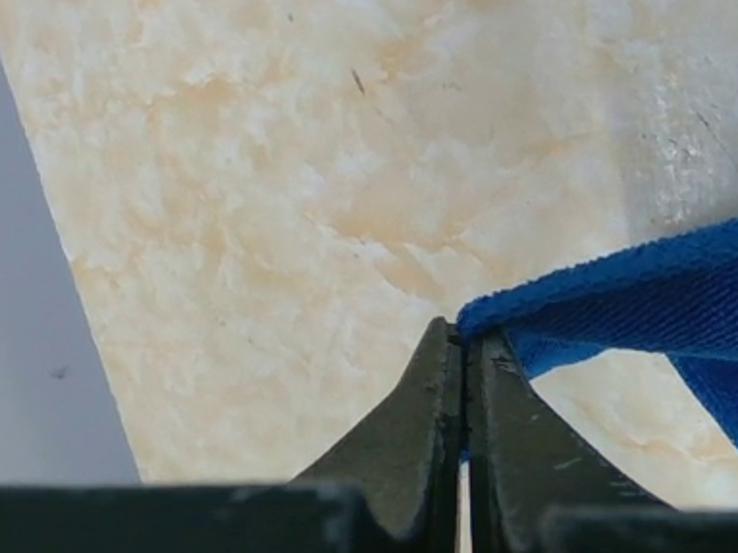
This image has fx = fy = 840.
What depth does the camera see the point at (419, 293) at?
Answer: 0.28 metres
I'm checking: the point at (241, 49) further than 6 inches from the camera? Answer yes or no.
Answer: yes
